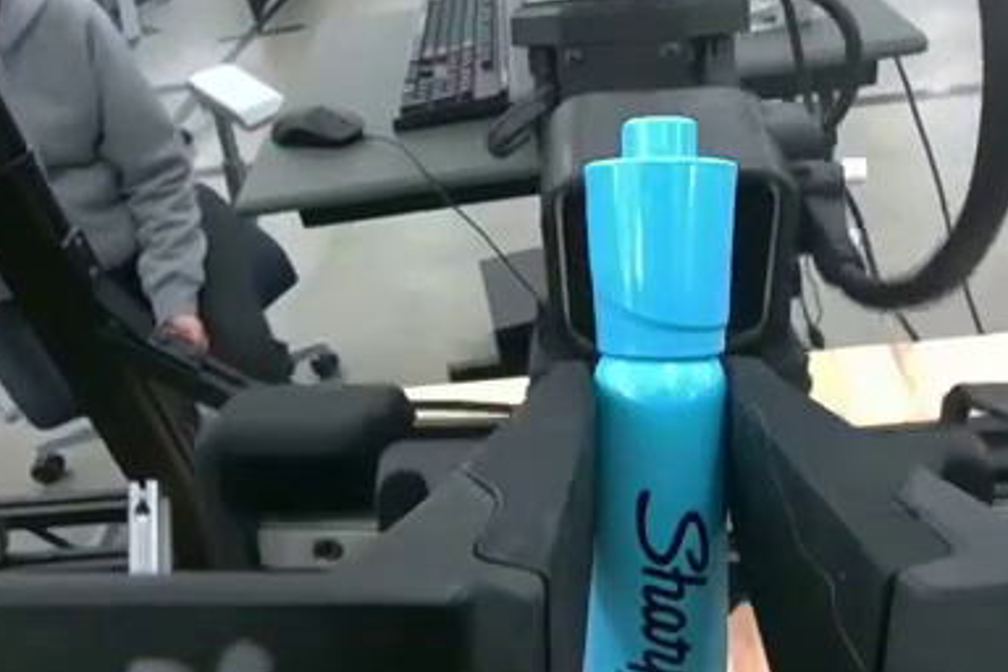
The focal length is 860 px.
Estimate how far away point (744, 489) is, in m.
0.092
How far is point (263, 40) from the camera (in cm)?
356.4
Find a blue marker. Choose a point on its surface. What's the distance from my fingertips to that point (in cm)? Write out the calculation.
Where the fingertips would meet: at (656, 388), depth ≈ 10.9 cm
Blue marker: at (649, 476), depth ≈ 9.1 cm
Ahead = object depth - fingertip depth = 9.1 - 10.9 = -1.8 cm
Right of the fingertips ≈ -0.2 cm
Down from the fingertips ≈ 0.6 cm
Distance = √(ahead² + right² + down²) = √((-1.8)² + (-0.2)² + 0.6²) = 1.9 cm
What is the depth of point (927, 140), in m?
2.607
